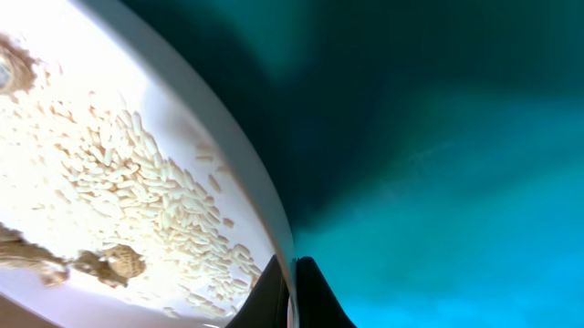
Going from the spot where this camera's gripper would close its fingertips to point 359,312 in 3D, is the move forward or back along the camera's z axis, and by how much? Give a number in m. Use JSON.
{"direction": "forward", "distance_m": 0.034}

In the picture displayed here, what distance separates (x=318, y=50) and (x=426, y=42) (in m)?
0.02

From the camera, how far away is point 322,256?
11.4cm

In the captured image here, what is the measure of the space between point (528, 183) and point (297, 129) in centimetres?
6.4

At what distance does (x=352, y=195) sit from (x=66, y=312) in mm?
143

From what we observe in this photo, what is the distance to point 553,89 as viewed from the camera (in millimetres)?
65

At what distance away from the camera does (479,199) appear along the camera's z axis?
0.08 m

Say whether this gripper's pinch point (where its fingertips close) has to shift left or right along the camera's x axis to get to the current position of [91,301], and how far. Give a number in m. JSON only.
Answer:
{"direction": "left", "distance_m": 0.094}

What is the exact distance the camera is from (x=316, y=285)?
0.07 metres

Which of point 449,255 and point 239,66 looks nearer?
point 239,66

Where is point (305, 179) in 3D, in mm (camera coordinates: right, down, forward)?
(4, 4, 95)

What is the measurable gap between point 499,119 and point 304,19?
53 mm

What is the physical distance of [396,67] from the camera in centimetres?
7.0

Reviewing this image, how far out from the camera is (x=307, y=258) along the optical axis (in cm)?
8.9

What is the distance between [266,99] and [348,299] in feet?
0.30

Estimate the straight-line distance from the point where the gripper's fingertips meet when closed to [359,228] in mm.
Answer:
27

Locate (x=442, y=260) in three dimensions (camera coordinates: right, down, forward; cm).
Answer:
(5.0, 3.2, 9.9)

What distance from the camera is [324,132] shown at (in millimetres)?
84

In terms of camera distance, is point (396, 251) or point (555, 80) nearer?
point (555, 80)

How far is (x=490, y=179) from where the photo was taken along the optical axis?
0.08 meters

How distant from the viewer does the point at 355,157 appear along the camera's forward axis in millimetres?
86

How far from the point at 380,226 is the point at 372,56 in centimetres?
5.5

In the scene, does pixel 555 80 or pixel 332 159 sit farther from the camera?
pixel 332 159

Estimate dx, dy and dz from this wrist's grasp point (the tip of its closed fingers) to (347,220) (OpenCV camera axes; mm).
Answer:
(19, -15, 6)

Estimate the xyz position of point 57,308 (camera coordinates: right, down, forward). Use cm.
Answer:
(-10.9, 6.7, 13.6)
